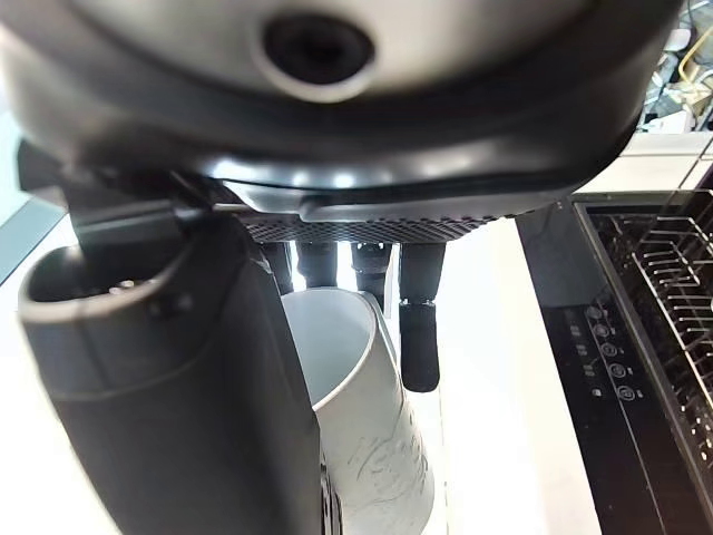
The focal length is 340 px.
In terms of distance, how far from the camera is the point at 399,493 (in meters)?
0.138

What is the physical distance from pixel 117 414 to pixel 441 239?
94 millimetres

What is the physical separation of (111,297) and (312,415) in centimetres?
5.2

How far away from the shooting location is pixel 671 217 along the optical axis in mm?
462

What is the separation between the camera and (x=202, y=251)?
0.168 ft

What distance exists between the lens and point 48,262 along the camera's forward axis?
50mm

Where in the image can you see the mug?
(363,435)

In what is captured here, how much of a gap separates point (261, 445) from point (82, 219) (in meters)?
0.046

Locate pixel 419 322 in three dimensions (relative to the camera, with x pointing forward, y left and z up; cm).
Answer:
(14.8, -2.8, -1.9)

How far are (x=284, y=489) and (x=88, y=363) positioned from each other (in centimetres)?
4.3

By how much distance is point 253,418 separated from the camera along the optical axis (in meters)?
0.058

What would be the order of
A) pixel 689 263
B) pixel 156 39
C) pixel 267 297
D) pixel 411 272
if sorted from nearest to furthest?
pixel 156 39
pixel 267 297
pixel 411 272
pixel 689 263

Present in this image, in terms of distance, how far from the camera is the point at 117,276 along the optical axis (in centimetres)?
5.0

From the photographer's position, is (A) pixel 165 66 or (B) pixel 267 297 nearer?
(A) pixel 165 66

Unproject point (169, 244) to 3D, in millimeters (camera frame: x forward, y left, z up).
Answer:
(50, 28, 5)

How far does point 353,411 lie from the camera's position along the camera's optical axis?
11.3 cm

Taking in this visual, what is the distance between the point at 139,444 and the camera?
0.050 metres

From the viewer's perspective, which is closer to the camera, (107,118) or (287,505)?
(107,118)
